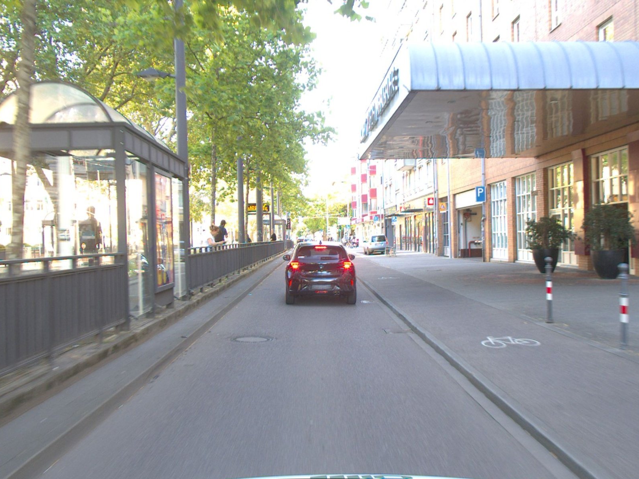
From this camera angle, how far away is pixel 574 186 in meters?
22.8

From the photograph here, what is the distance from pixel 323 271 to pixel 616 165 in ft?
38.1

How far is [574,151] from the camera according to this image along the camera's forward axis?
75.5ft

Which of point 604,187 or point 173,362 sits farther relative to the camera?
point 604,187

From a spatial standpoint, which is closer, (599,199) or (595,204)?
(595,204)

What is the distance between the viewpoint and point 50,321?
235 inches

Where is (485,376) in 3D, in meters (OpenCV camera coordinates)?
(1.88, 1.47, 7.26)

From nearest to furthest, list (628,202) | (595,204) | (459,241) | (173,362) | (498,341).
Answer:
(173,362) < (498,341) < (595,204) < (628,202) < (459,241)

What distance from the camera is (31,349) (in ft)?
18.2

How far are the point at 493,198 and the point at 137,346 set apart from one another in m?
28.0

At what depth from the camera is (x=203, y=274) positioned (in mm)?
14493

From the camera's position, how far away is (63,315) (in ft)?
20.6

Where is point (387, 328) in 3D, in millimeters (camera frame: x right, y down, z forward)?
(1230, 1520, 11560)

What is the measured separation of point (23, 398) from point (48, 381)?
557 mm

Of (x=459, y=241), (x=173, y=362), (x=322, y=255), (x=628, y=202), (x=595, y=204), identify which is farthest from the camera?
(x=459, y=241)

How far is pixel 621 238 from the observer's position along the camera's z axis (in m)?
18.2

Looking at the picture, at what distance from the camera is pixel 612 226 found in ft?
59.0

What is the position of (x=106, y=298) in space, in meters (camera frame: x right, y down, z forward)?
(-2.49, 0.66, 7.58)

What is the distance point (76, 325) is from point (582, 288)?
45.0ft

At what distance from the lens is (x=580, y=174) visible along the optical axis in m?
22.4

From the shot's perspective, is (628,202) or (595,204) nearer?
(595,204)

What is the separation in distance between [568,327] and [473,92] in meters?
5.96

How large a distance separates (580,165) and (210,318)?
15727 mm
